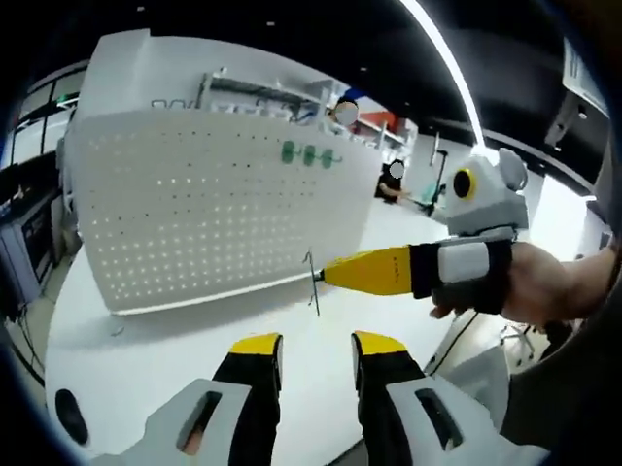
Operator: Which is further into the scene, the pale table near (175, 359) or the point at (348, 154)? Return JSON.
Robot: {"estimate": "point at (348, 154)"}
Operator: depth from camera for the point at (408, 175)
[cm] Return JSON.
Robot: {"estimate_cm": 480.3}
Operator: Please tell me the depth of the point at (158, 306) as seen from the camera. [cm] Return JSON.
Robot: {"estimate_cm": 32.0}
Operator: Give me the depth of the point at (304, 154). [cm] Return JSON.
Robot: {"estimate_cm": 39.9}
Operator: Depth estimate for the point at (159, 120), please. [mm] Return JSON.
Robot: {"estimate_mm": 204}
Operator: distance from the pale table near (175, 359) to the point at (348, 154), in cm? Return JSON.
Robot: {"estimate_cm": 56.6}
